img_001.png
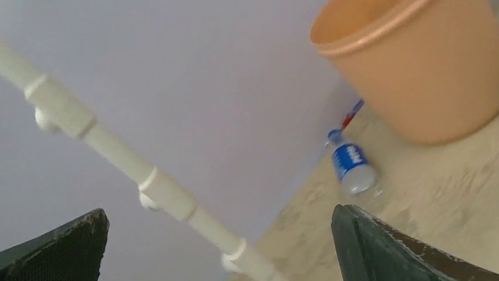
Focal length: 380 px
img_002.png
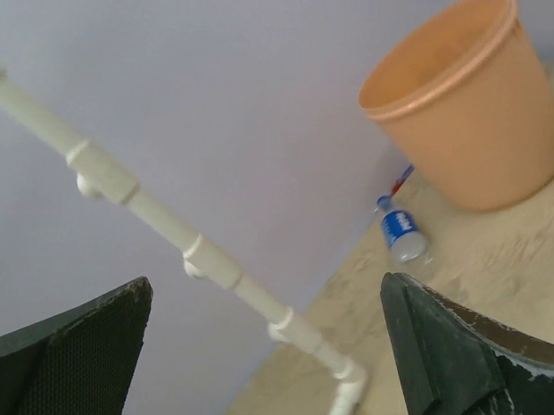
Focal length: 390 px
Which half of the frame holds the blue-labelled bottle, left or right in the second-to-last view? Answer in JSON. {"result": "right"}
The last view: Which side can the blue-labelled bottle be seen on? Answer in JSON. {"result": "right"}
